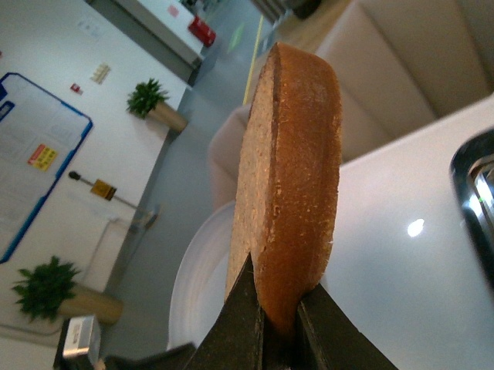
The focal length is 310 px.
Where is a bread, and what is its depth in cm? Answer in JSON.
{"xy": [290, 154], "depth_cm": 7.4}
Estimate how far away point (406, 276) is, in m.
0.485
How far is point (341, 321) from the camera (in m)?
0.067
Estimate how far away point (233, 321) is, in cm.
6.7
